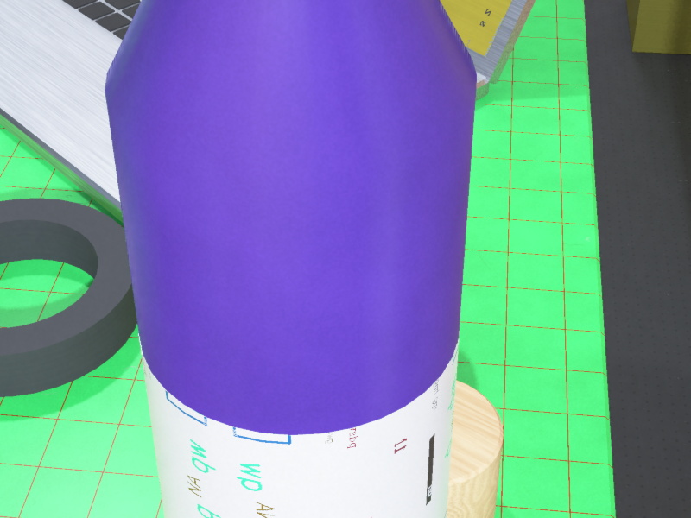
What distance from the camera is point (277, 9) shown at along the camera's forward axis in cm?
26.7

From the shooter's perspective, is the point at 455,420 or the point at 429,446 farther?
the point at 455,420

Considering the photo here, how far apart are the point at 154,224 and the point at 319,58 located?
0.06 meters

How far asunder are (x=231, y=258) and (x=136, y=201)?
0.03 m

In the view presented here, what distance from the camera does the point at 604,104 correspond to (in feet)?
7.21

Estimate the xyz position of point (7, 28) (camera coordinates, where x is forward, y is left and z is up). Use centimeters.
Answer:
(77.4, 20.2, 13.8)

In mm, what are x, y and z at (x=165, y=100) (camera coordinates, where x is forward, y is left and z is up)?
(279, 39, 34)

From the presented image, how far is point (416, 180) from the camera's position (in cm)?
28.6

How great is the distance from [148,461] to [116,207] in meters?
0.16

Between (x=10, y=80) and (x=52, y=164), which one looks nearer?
(x=52, y=164)

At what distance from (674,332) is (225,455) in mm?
1496

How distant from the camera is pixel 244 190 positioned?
10.87 inches

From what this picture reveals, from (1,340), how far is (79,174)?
0.458ft

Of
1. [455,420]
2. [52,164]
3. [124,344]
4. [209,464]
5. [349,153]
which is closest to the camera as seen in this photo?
[349,153]

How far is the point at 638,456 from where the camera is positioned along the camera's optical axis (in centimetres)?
157.8

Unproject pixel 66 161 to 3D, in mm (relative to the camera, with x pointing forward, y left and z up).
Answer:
(667, 143, 50)

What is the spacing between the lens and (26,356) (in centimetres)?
53.9

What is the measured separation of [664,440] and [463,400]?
117.8 cm

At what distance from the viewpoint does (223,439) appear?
329 mm

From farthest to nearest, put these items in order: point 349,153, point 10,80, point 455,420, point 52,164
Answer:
point 10,80 > point 52,164 > point 455,420 > point 349,153

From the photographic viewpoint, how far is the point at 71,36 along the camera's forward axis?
2.514 ft

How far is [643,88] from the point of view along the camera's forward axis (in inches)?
88.05

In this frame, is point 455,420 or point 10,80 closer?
point 455,420
